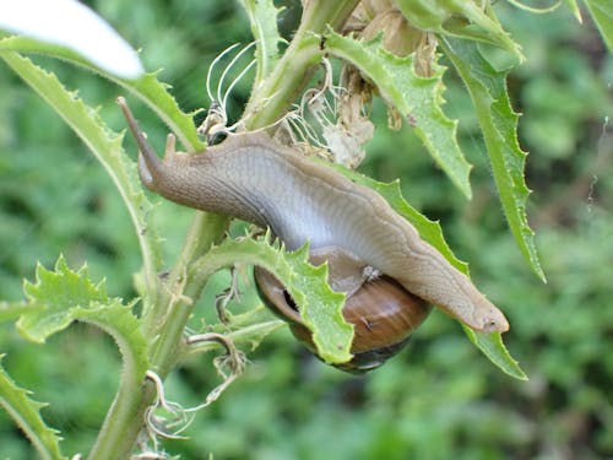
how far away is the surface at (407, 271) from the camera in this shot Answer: 231 mm
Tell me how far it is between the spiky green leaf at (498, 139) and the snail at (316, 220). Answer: 32 mm
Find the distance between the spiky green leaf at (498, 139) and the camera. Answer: 225 mm
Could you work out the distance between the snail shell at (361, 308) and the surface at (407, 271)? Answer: 9 mm
